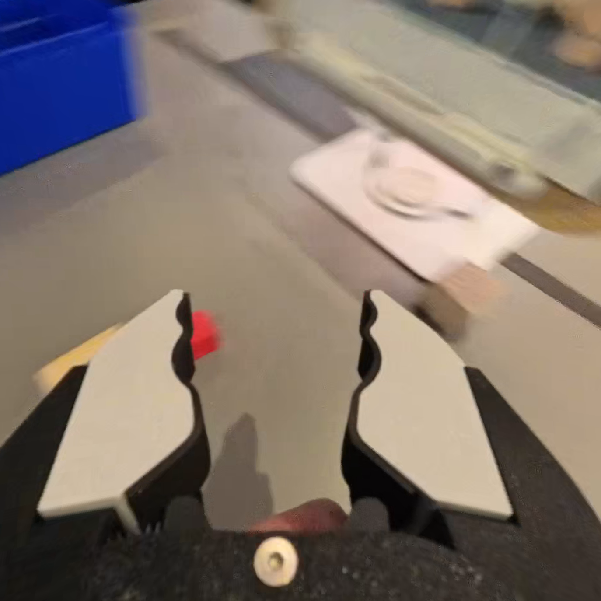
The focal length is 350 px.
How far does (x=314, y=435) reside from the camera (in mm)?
245

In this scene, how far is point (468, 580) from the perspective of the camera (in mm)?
47

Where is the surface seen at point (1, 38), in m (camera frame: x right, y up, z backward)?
(-0.381, 0.331, -0.442)

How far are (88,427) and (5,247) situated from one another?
34.2cm

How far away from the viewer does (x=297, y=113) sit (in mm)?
480

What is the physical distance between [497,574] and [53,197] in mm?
440

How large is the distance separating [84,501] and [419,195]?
15.44 inches

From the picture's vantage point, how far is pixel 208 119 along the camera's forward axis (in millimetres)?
455

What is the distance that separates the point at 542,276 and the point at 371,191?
18.5cm

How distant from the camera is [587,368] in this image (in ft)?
0.976

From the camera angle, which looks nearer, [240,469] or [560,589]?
[560,589]

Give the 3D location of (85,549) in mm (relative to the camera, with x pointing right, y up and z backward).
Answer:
(-33, -38, -50)

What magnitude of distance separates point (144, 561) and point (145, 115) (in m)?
0.515

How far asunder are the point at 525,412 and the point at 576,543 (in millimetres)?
251

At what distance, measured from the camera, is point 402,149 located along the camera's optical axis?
1.441ft

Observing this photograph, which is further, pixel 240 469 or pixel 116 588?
pixel 240 469

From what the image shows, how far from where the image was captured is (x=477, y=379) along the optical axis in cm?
8.8

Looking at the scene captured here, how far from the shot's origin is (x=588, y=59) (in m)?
0.200

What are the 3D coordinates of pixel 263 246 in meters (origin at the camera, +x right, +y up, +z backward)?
(-0.037, 0.052, -0.342)

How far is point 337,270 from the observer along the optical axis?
33.3 centimetres
